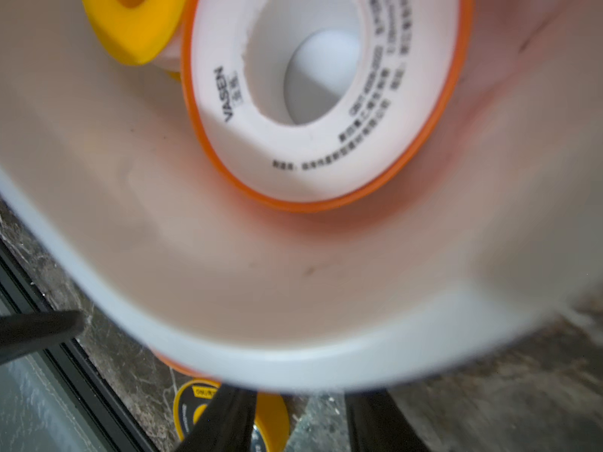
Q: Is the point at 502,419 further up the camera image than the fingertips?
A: No.
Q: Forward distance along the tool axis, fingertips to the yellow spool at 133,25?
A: 36 mm.
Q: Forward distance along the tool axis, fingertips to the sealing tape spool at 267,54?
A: 20 mm.
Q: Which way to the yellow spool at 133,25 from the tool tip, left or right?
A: Left.
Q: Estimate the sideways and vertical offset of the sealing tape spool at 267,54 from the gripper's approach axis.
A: Left 10 mm, up 96 mm.
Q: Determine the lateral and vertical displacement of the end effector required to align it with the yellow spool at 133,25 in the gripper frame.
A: Left 54 mm, up 105 mm.
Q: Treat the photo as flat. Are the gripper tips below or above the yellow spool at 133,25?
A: Below.
